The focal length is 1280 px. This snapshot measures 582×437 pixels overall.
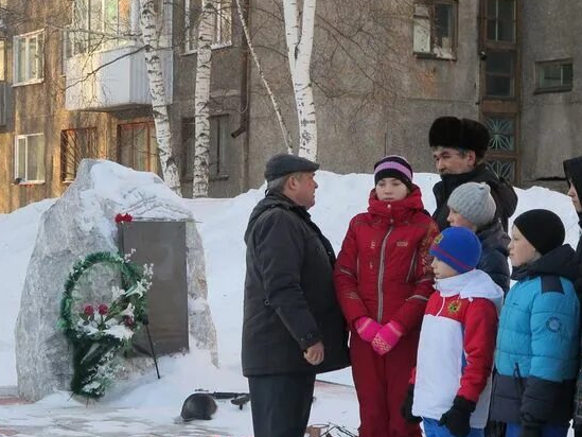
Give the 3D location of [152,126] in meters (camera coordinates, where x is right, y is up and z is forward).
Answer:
(-3.01, 1.98, 27.89)

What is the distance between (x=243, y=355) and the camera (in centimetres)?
636

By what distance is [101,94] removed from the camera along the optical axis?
89.4 ft

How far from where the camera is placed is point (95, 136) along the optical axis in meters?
29.7

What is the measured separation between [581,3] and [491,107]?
283 centimetres

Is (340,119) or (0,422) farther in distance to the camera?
(340,119)

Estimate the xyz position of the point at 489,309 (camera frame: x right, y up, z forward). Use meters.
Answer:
(0.86, -0.39, 5.55)

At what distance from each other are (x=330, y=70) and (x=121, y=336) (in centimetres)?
1522

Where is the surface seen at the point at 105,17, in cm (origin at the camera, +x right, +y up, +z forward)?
(-389, 421, 2709)

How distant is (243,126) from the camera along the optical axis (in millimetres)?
24657

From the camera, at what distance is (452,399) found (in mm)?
5576

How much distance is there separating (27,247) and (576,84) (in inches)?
471

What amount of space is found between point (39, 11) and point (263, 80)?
37.3 feet

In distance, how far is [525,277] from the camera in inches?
210

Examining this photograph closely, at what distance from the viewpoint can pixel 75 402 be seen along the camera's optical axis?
31.7 ft

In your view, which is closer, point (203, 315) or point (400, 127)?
point (203, 315)

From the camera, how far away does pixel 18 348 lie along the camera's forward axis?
10.1 metres

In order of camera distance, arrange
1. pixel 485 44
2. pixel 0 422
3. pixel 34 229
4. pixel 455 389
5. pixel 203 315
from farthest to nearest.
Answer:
1. pixel 485 44
2. pixel 34 229
3. pixel 203 315
4. pixel 0 422
5. pixel 455 389

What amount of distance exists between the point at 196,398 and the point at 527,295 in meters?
4.12

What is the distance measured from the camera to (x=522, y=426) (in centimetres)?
512

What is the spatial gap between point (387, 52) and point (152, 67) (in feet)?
19.6

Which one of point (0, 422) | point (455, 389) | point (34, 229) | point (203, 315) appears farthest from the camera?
point (34, 229)

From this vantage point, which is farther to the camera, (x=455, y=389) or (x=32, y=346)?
(x=32, y=346)
